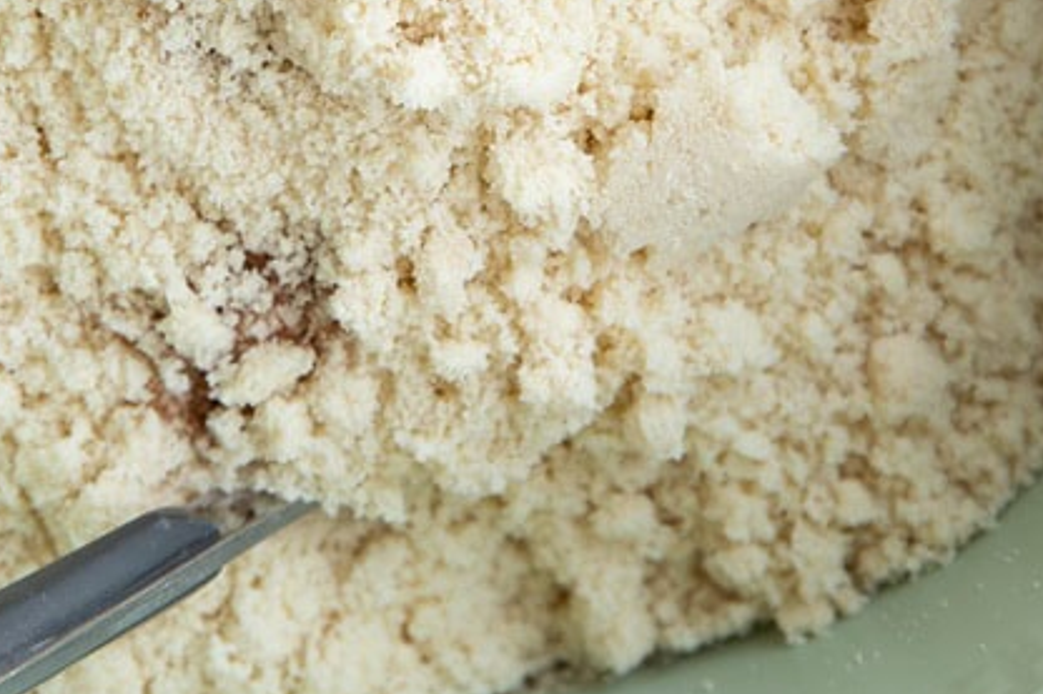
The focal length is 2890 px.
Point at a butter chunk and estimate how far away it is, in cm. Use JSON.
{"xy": [715, 161], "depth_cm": 26.7}
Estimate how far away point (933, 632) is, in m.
0.28
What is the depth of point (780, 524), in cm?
28.7
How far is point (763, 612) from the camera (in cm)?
29.4
